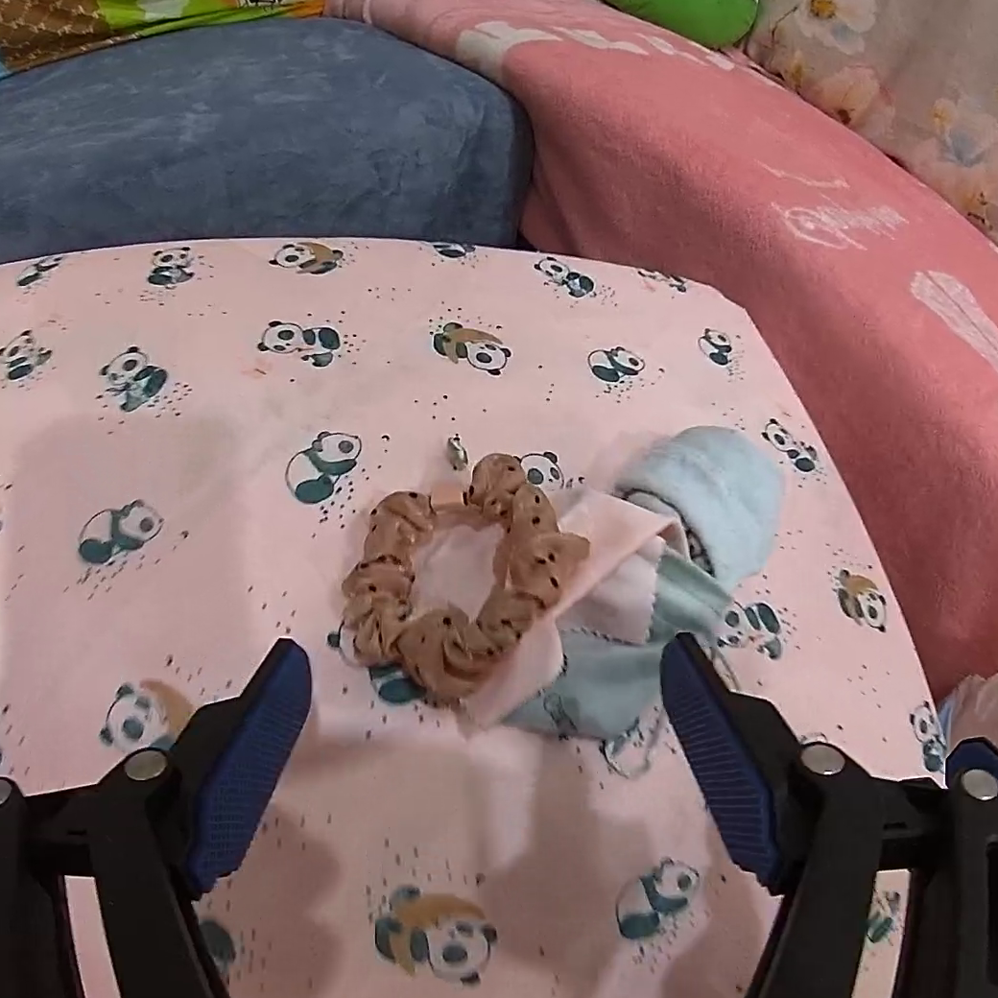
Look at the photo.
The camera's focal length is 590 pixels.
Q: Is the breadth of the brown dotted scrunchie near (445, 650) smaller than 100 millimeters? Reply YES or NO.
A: YES.
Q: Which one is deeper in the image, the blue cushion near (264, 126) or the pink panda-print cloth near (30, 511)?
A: The blue cushion.
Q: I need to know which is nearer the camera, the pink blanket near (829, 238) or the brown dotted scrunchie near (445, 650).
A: The brown dotted scrunchie.
